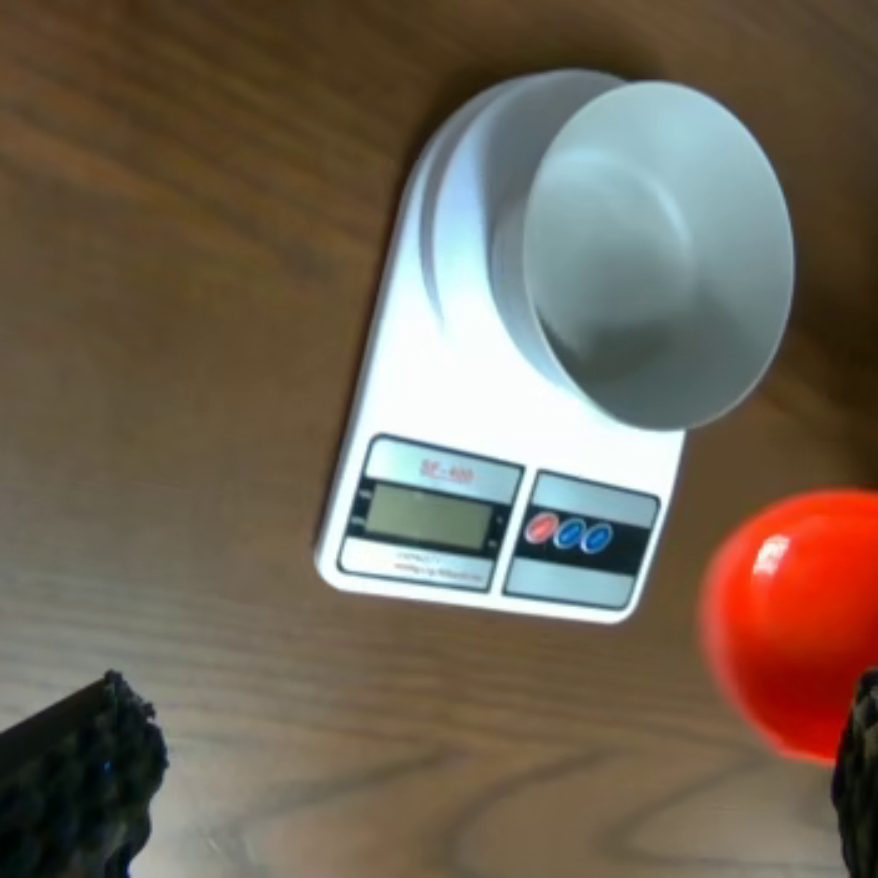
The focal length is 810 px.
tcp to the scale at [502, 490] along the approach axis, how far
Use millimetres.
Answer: 219 mm.
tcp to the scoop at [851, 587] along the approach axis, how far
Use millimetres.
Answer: 86 mm.
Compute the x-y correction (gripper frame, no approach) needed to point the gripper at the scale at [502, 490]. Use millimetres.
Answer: 1 mm to the left / 88 mm down.
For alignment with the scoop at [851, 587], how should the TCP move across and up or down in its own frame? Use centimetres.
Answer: 8.2 cm to the right / 4.0 cm down.
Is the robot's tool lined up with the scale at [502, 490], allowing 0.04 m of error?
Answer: No.
